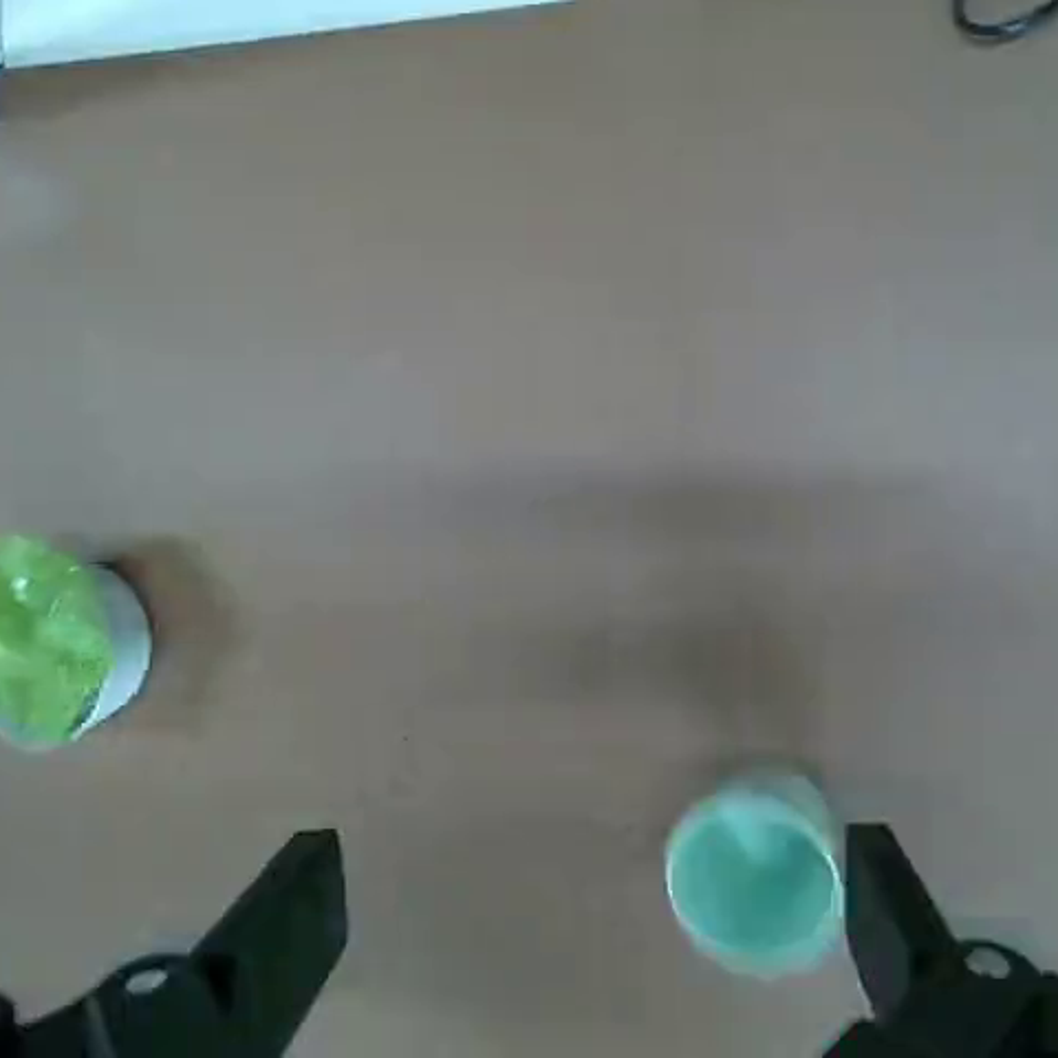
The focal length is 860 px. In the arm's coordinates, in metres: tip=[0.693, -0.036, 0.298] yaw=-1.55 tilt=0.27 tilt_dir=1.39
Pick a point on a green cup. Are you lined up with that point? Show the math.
Green cup: at (757, 849)
Spot straight below the gripper: (786, 602)
Error right in the picture ≈ -0.013 m
Error up in the picture ≈ -0.129 m
Picture right, in the arm's axes = (cos(yaw), sin(yaw)) = (cos(-1.55), sin(-1.55)) = (0.021, -1.000)
Picture up, in the arm's axes = (-sin(yaw), cos(yaw)) = (1.000, 0.021)
Move = error right × picture right + error up × picture up = -0.013 × (0.021, -1.000) + (-0.129) × (1.000, 0.021) = (-0.129, 0.010) m
Target = tip + move = (0.693, -0.036) + (-0.129, 0.010) = (0.564, -0.026) m
Distance to move = √((-0.129)² + 0.010²) = 0.129 m
Lined up (within 0.02 m)? 0.129 ≥ 0.02, so no
